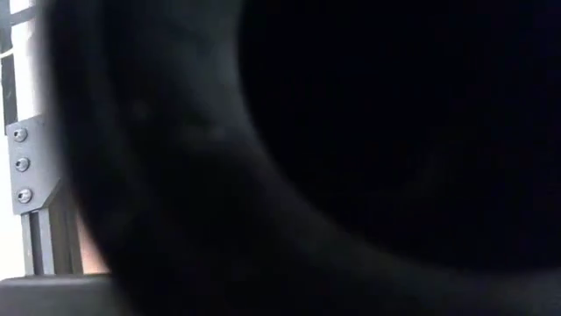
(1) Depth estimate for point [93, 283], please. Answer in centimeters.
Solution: 3.5 cm
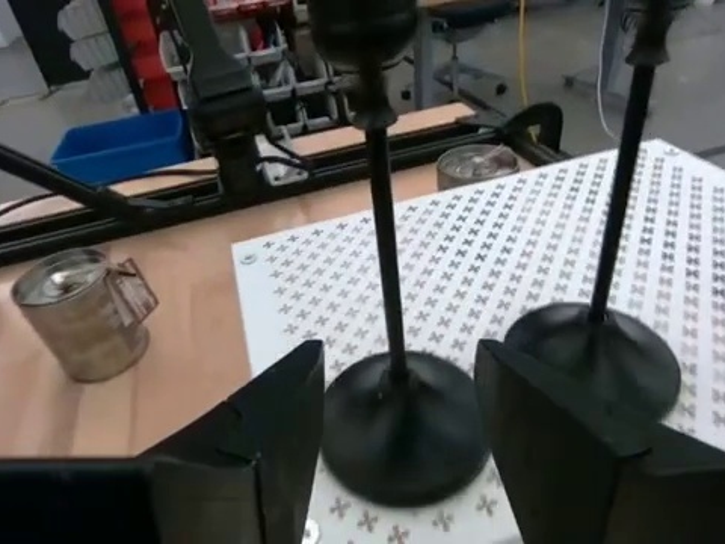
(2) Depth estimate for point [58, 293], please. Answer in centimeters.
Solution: 37.0 cm
